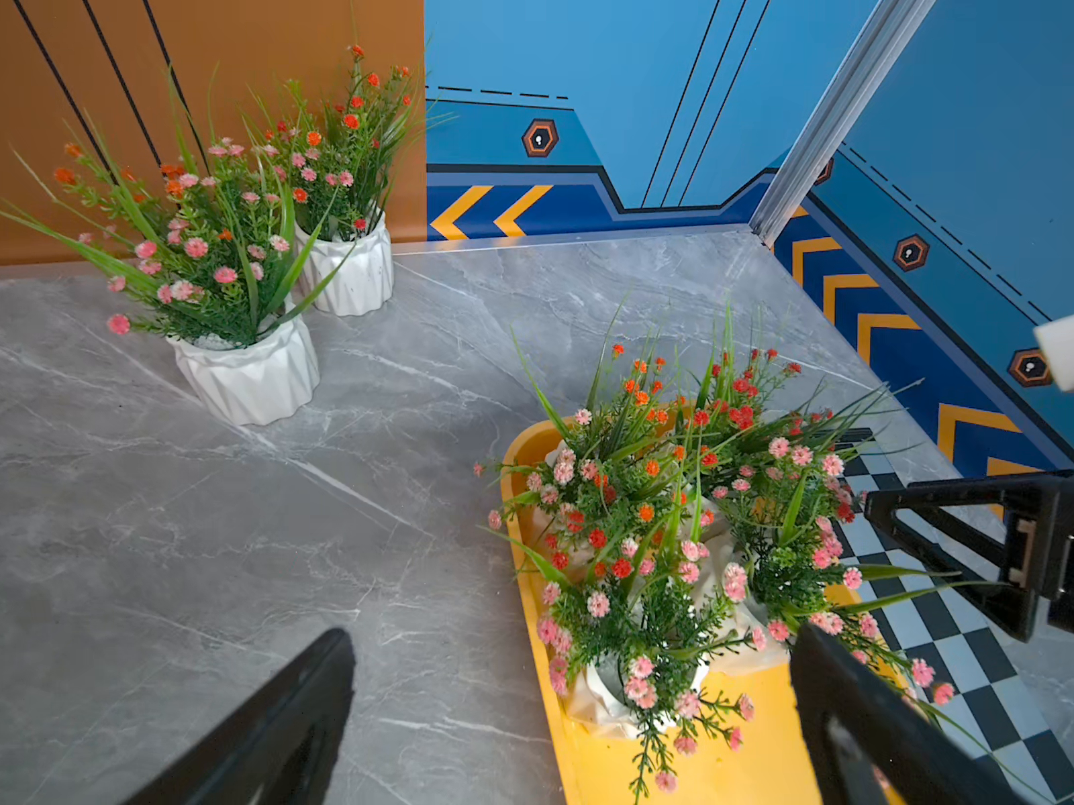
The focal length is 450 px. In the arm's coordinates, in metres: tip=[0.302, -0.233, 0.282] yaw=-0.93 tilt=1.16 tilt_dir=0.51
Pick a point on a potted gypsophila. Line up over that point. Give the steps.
Potted gypsophila: pixel (211, 278)
Going straight down, the gripper lands at: (466, 738)
Error right in the image ≈ -0.193 m
Error up in the image ≈ 0.203 m
Image right, in the arm's axes = (cos(yaw), sin(yaw)) = (cos(-0.93), sin(-0.93)) = (0.598, -0.802)
Image up, in the arm's axes = (-sin(yaw), cos(yaw)) = (0.802, 0.598)
Move = error right × image right + error up × image up = -0.193 × (0.598, -0.802) + 0.203 × (0.802, 0.598) = (0.047, 0.276) m
Target = tip + move = (0.302, -0.233) + (0.047, 0.276) = (0.349, 0.043) m
Distance to move = √(0.047² + 0.276²) = 0.280 m
Lined up before the move (within 0.02 m)? 0.280 ≥ 0.02, so no
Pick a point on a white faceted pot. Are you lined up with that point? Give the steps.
White faceted pot: pixel (251, 384)
Going straight down, the gripper lands at: (466, 738)
Error right in the image ≈ -0.192 m
Error up in the image ≈ 0.199 m
Image right, in the arm's axes = (cos(yaw), sin(yaw)) = (cos(-0.93), sin(-0.93)) = (0.598, -0.802)
Image up, in the arm's axes = (-sin(yaw), cos(yaw)) = (0.802, 0.598)
Move = error right × image right + error up × image up = -0.192 × (0.598, -0.802) + 0.199 × (0.802, 0.598) = (0.045, 0.273) m
Target = tip + move = (0.302, -0.233) + (0.045, 0.273) = (0.347, 0.040) m
Distance to move = √(0.045² + 0.273²) = 0.277 m
Lined up (within 0.02 m)? 0.277 ≥ 0.02, so no
